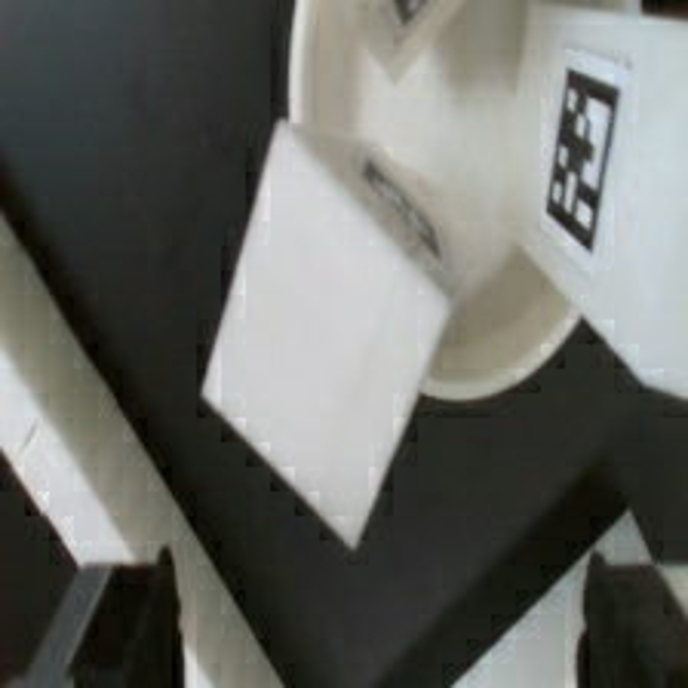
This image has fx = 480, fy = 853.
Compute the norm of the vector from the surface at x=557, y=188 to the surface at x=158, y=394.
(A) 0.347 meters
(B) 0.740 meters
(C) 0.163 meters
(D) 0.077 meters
(C)
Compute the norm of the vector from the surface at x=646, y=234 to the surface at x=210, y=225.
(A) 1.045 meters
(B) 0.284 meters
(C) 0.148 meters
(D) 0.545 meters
(C)
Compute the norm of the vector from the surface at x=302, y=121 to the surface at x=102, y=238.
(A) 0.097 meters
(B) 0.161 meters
(A)
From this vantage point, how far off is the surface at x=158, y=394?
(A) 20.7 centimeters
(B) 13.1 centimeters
(A)
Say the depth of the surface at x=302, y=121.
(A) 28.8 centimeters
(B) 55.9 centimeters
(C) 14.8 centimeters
(C)
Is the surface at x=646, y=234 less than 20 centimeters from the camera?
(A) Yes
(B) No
(A)
